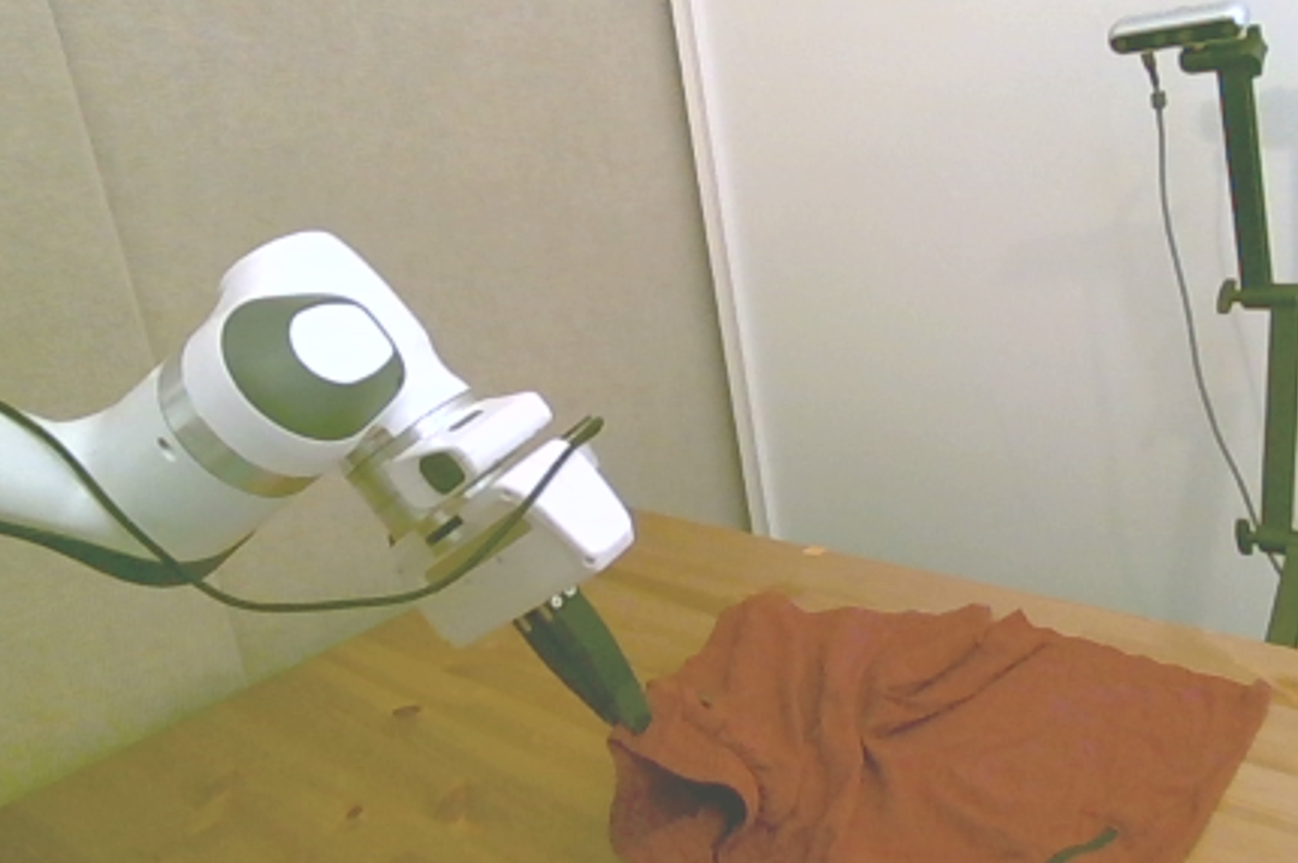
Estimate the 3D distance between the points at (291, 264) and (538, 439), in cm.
16.4
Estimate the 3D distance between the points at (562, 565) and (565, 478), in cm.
5.0
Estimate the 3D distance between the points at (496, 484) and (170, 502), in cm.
15.7
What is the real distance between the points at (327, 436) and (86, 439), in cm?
13.1
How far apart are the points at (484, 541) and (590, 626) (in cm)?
8.0
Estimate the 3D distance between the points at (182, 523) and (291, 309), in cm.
12.2
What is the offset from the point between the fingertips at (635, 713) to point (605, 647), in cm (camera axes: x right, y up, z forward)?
-1.6, 4.3, -1.3
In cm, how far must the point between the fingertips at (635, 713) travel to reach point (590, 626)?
6.4
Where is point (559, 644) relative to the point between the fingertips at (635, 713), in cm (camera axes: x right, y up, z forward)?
-4.3, 4.5, -1.5
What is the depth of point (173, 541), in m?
0.607
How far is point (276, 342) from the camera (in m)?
0.578
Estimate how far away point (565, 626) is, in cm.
69.7
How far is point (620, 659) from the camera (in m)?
0.717
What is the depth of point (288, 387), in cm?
57.4
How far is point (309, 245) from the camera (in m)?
0.668
